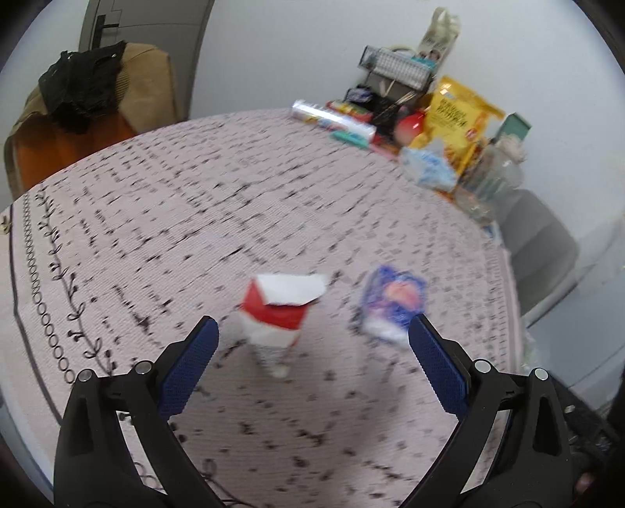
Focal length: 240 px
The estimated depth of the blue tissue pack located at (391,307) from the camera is 0.187 meters.
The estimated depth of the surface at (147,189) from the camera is 0.214 meters.
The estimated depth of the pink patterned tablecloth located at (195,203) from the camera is 0.224 meters.
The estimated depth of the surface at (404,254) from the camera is 0.278 meters.
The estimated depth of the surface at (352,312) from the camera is 0.197 meters.
